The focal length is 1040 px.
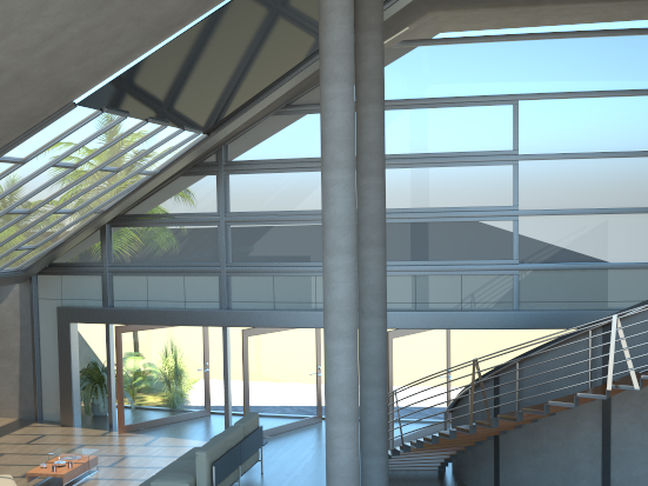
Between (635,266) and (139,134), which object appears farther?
(635,266)

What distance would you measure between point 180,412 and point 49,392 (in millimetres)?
2588

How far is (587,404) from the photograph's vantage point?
12818 mm

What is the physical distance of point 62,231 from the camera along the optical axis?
17.7 metres

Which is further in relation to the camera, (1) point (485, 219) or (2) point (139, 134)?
(1) point (485, 219)

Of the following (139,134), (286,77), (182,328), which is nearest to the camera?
(139,134)

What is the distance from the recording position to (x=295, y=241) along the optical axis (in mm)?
18009

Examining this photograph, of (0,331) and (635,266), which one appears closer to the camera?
(635,266)

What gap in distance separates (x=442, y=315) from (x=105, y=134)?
6.55m

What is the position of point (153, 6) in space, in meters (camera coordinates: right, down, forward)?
(-1.72, -2.37, 10.54)

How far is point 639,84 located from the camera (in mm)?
17177

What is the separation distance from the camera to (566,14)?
58.8 feet

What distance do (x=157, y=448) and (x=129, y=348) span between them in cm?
222

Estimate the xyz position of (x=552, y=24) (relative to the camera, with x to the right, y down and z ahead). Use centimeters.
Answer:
(395, -379, 1876)

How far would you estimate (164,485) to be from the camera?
42.9ft

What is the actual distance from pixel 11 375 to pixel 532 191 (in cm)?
1054

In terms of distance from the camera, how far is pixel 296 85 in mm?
17117

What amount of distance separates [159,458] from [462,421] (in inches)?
198

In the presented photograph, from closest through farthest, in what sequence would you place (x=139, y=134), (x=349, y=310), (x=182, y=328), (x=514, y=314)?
(x=349, y=310), (x=139, y=134), (x=514, y=314), (x=182, y=328)

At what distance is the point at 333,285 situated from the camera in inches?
449

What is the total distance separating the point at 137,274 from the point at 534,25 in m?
8.33

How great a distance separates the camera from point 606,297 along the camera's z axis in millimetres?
17246

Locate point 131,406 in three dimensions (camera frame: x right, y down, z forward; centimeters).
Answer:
(-353, 300, 1881)
